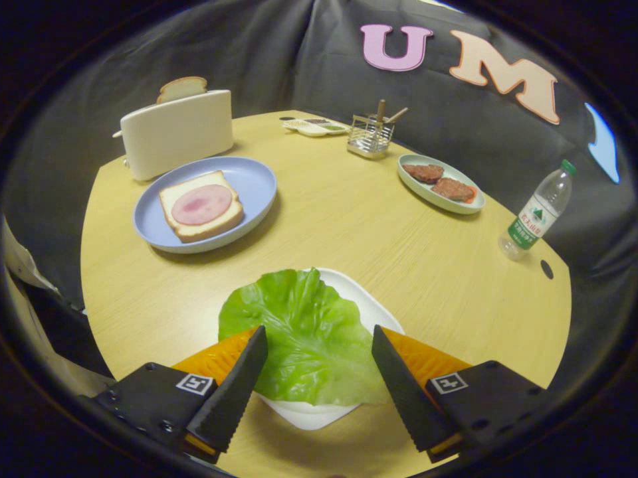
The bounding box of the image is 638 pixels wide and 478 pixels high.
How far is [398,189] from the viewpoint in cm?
38.1

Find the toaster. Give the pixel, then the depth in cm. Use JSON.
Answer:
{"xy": [176, 133], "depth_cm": 28.2}

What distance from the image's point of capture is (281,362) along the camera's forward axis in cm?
13.3

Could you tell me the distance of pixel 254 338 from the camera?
0.392 ft

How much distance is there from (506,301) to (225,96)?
62.2 centimetres

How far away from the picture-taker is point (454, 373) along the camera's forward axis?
63mm

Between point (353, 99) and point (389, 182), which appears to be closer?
point (389, 182)

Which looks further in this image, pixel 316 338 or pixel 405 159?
pixel 405 159

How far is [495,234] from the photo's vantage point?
1.053 feet

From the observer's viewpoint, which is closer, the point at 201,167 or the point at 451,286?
the point at 451,286

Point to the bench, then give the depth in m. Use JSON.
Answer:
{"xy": [348, 226], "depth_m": 0.299}

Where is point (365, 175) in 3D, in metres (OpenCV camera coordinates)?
(0.091, -0.144, 0.406)

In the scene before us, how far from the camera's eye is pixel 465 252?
0.281m

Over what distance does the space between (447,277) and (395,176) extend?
0.268 meters

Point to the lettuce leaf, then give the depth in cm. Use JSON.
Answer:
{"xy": [302, 332], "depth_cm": 15.0}

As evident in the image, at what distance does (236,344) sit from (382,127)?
0.479 meters

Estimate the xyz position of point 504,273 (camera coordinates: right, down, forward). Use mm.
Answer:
(300, 60, 256)

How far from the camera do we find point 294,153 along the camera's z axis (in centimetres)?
45.4

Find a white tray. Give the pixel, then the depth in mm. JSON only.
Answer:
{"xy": [378, 312], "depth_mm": 194}

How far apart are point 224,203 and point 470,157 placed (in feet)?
2.263

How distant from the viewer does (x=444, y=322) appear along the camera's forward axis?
0.203 meters

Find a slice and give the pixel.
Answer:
(181, 87)
